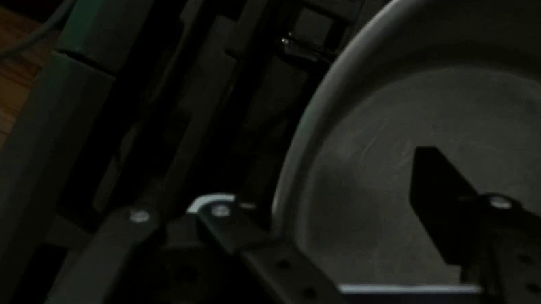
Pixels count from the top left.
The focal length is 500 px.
[request] Quick one: how much further out is pixel <241, 51> than pixel <499, 17>?
[reply] The gap is 2.2in.
[request] How far off is pixel <141, 218> from whoever took this picture?
[reply] About 4.6in.
[request] How far do you reckon pixel <440, 30> is from pixel <439, 279>?
[reply] My estimate is 4.0in.
[request] Which sits closer to the camera, pixel <265, 8> or pixel <440, 30>, in this frame?
[reply] Pixel <440, 30> sits closer.
[request] is pixel <439, 279> closer than 12in to the camera
Answer yes or no.
[reply] Yes
